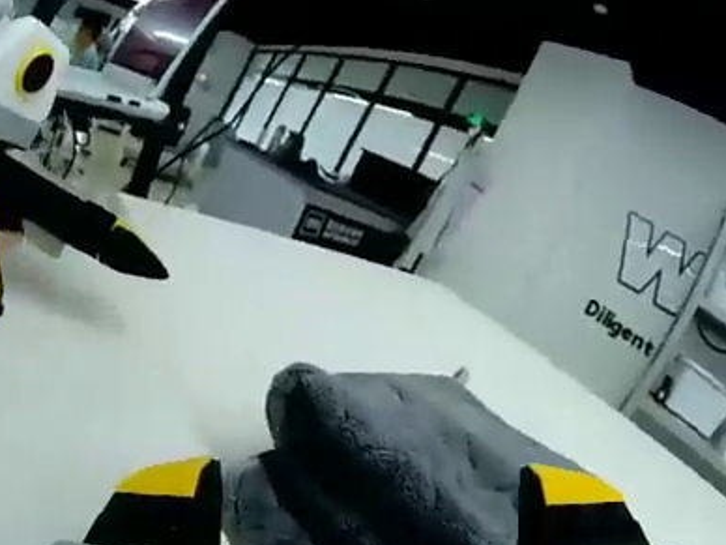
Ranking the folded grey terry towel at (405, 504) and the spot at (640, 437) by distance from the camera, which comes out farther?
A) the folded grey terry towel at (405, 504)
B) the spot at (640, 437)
B
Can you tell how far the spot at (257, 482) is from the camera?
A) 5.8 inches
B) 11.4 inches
A
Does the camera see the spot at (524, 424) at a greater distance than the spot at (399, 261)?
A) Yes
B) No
B
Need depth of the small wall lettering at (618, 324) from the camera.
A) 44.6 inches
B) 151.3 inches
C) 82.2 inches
C
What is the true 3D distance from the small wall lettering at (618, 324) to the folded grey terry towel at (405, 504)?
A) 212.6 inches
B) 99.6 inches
B
